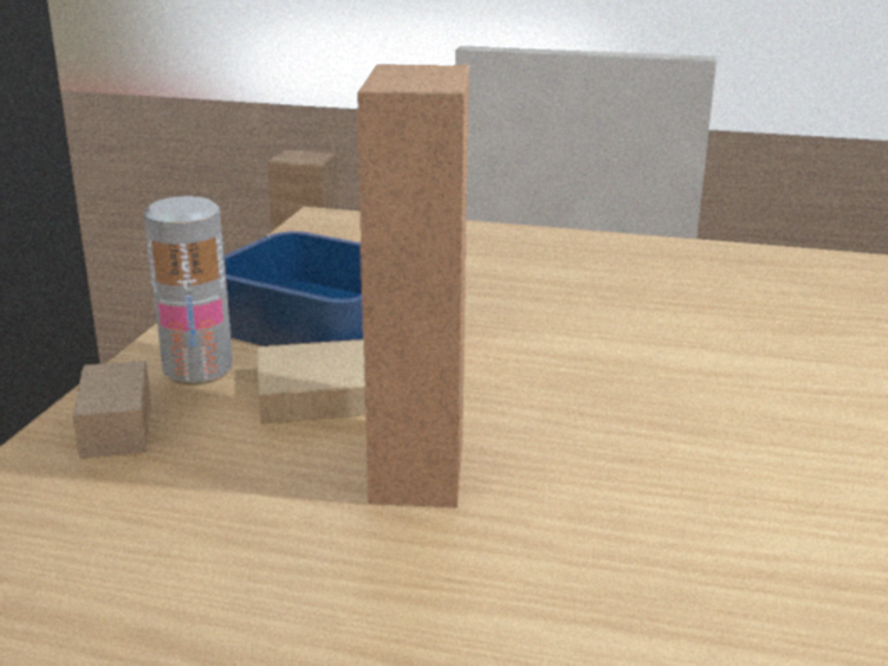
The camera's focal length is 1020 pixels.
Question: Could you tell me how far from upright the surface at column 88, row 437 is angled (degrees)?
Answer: ~0 deg

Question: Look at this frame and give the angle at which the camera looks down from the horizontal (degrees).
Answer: ~24 deg

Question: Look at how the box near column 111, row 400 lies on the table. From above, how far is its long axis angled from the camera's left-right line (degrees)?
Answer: ~77 deg

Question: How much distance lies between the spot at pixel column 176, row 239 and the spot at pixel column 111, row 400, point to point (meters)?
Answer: ~0.123m

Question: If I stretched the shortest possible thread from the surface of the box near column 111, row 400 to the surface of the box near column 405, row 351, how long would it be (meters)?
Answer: ~0.155m

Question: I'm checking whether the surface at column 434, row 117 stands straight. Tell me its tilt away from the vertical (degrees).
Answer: ~0 deg

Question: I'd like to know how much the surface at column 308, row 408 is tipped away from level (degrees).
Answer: ~90 deg

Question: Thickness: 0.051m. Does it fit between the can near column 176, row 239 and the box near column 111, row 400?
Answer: No

